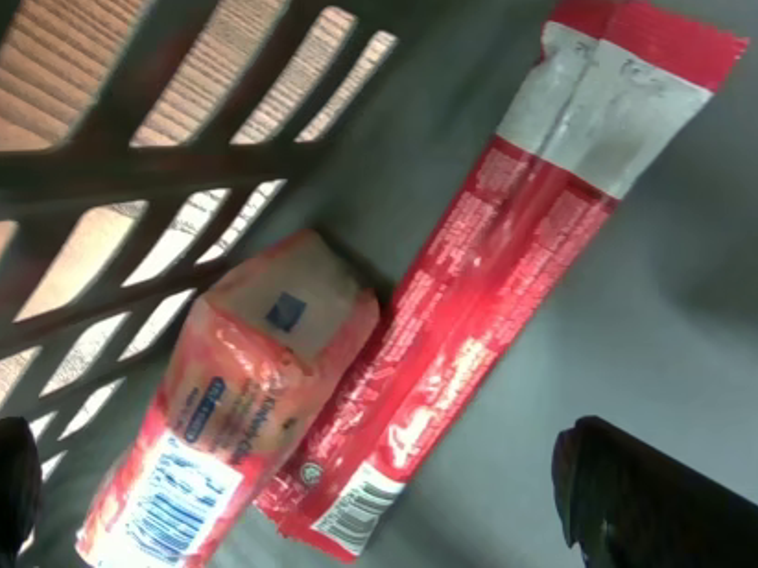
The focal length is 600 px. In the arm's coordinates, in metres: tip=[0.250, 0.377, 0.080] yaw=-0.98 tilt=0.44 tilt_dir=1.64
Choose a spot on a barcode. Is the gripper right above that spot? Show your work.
Barcode: pixel (187, 484)
Where the gripper would land: (333, 402)
Offset right in the image ≈ -0.025 m
Offset up in the image ≈ -0.017 m
Image right, in the arm's axes = (cos(yaw), sin(yaw)) = (cos(-0.98), sin(-0.98)) = (0.557, -0.830)
Image up, in the arm's axes = (-sin(yaw), cos(yaw)) = (0.830, 0.557)
Move = offset right × image right + offset up × image up = -0.025 × (0.557, -0.830) + (-0.017) × (0.830, 0.557) = (-0.028, 0.011) m
Goal = tip + move = (0.250, 0.377) + (-0.028, 0.011) = (0.222, 0.388) m
Distance to move = √((-0.028)² + 0.011²) = 0.030 m
Lined up (within 0.02 m)? 0.030 ≥ 0.02, so no
